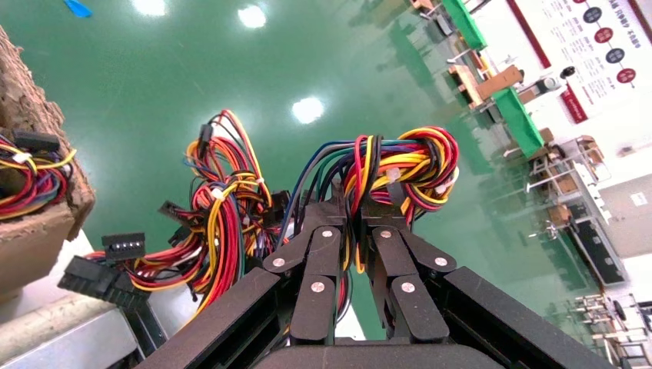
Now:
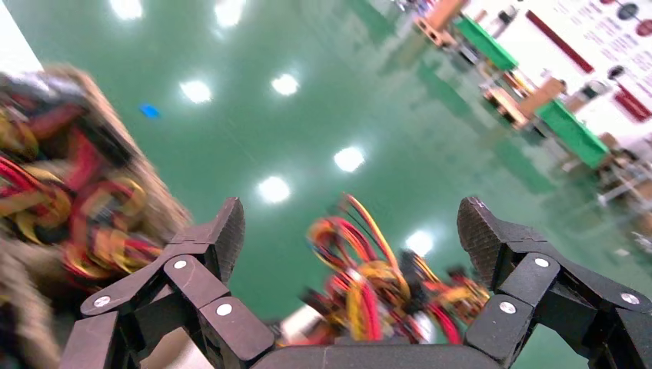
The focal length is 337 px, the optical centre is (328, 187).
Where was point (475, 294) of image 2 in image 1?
hidden
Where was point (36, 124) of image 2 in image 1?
out of view
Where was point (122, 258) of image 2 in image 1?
out of view
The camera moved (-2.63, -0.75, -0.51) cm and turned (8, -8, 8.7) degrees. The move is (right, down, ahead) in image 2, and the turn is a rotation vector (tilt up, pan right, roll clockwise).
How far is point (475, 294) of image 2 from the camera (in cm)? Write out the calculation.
Match in image 1: hidden, so can't triangulate
Estimated depth ≈ 32.2 cm
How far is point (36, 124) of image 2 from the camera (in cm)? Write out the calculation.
Match in image 1: out of view, so can't triangulate
Estimated depth ≈ 26.3 cm
